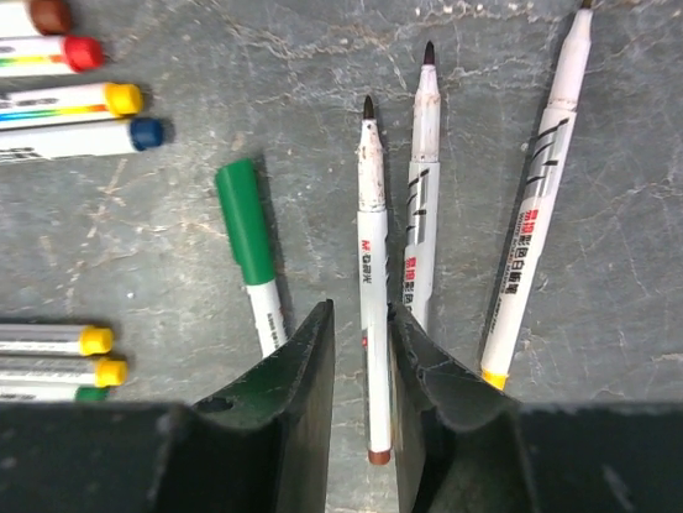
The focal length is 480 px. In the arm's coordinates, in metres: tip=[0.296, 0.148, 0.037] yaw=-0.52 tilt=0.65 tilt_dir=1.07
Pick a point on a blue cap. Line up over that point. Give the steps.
Blue cap: at (146, 131)
Where the gripper would land: (361, 299)
Gap right in the picture ≈ -0.068 m
Gap up in the picture ≈ 0.057 m
Picture right, in the arm's axes = (cos(yaw), sin(yaw)) = (cos(-0.52), sin(-0.52)) = (0.868, -0.497)
Picture up, in the arm's axes = (-sin(yaw), cos(yaw)) = (0.497, 0.868)
Move = gap right × picture right + gap up × picture up = -0.068 × (0.868, -0.497) + 0.057 × (0.497, 0.868) = (-0.031, 0.083) m
Target = tip + move = (0.296, 0.148) + (-0.031, 0.083) = (0.265, 0.231) m
Length of the move = √((-0.031)² + 0.083²) = 0.089 m
Already lined up (within 0.02 m)? 0.089 ≥ 0.02, so no
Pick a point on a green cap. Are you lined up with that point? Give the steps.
Green cap: at (236, 181)
Where the gripper would land: (361, 299)
Gap right in the picture ≈ -0.040 m
Gap up in the picture ≈ 0.040 m
Picture right, in the arm's axes = (cos(yaw), sin(yaw)) = (cos(-0.52), sin(-0.52)) = (0.868, -0.497)
Picture up, in the arm's axes = (-sin(yaw), cos(yaw)) = (0.497, 0.868)
Move = gap right × picture right + gap up × picture up = -0.040 × (0.868, -0.497) + 0.040 × (0.497, 0.868) = (-0.015, 0.055) m
Target = tip + move = (0.296, 0.148) + (-0.015, 0.055) = (0.281, 0.203) m
Length of the move = √((-0.015)² + 0.055²) = 0.057 m
Lined up (within 0.02 m)? 0.057 ≥ 0.02, so no
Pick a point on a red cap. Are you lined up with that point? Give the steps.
Red cap: at (83, 52)
Where the gripper would land: (361, 299)
Gap right in the picture ≈ -0.085 m
Gap up in the picture ≈ 0.079 m
Picture right, in the arm's axes = (cos(yaw), sin(yaw)) = (cos(-0.52), sin(-0.52)) = (0.868, -0.497)
Picture up, in the arm's axes = (-sin(yaw), cos(yaw)) = (0.497, 0.868)
Move = gap right × picture right + gap up × picture up = -0.085 × (0.868, -0.497) + 0.079 × (0.497, 0.868) = (-0.035, 0.111) m
Target = tip + move = (0.296, 0.148) + (-0.035, 0.111) = (0.261, 0.259) m
Length of the move = √((-0.035)² + 0.111²) = 0.116 m
Lined up (within 0.02 m)? 0.116 ≥ 0.02, so no
